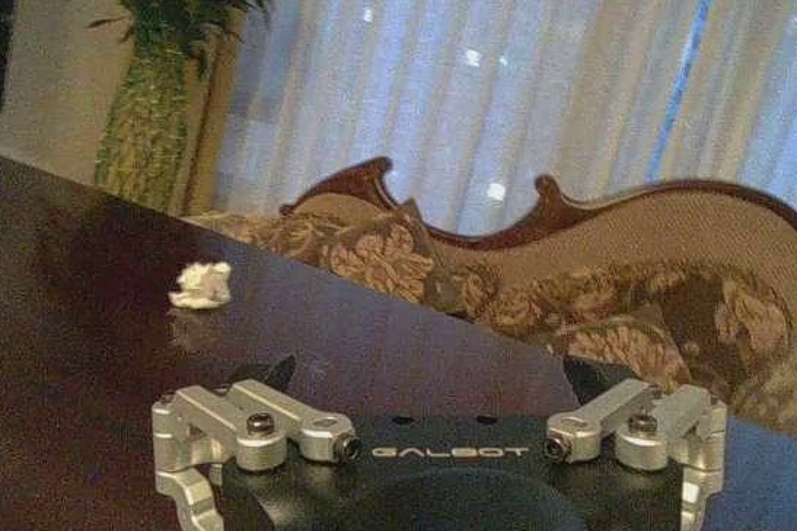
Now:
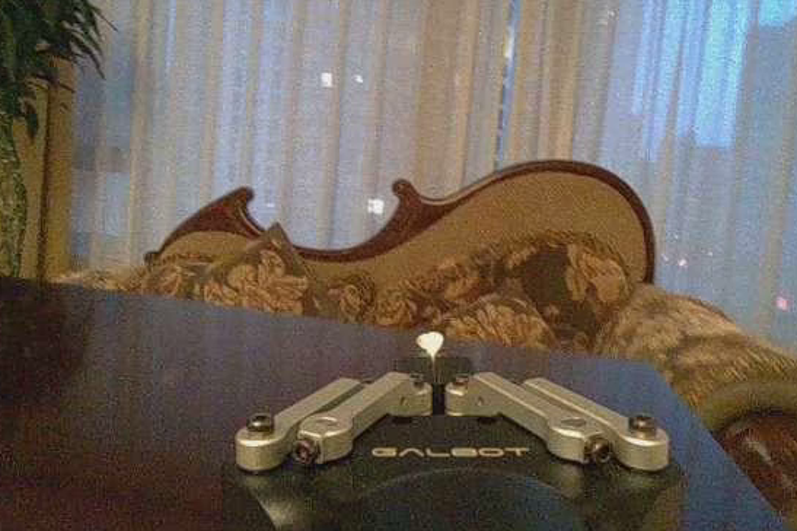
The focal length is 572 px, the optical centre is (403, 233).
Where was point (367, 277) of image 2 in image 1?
[494, 271]
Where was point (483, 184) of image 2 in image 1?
[633, 195]
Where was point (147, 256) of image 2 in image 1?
[282, 208]
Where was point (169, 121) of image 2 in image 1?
[322, 81]
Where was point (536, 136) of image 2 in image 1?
[703, 151]
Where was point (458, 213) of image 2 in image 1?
[600, 221]
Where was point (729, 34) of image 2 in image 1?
out of view
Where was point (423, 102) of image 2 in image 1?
[579, 96]
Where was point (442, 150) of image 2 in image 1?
[591, 150]
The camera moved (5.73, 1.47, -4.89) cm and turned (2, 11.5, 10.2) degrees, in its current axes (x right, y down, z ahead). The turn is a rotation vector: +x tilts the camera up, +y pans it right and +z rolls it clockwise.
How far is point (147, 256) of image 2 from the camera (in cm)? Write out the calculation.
In image 1: (282, 208)
Lens distortion: small
Corrected for the turn = (282, 208) rotated by (-2, -11.5, -10.2) degrees = (155, 261)
Parallax in x = 155 - 147 = 8 px, too small to triangulate
Depth by eye ≈ 201.8 cm
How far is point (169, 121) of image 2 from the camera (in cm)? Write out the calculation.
In image 1: (322, 81)
Lens distortion: small
Corrected for the turn = (322, 81) rotated by (-2, -11.5, -10.2) degrees = (176, 122)
Parallax in x = 176 - 169 = 7 px, too small to triangulate
Depth by eye ≈ 268.2 cm
